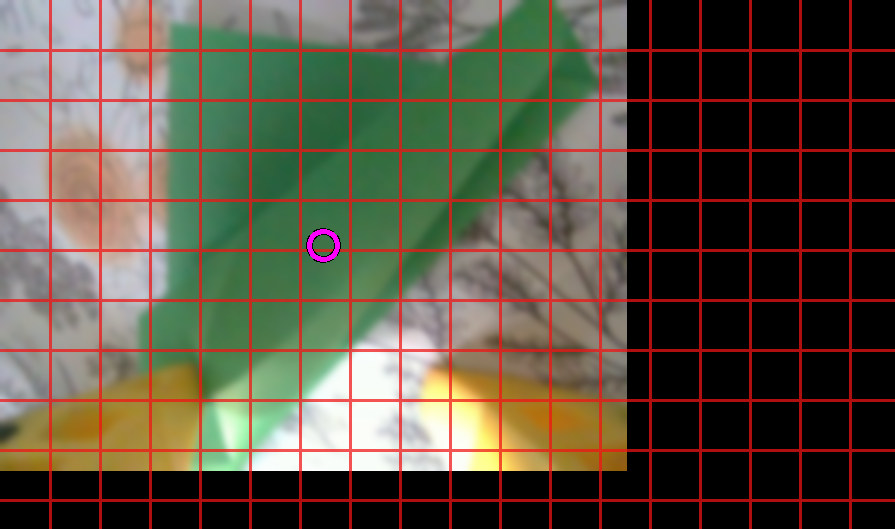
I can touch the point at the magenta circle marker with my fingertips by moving 0.0 centimetres right, 3.5 centimetres up and 0.4 centimetres forward.
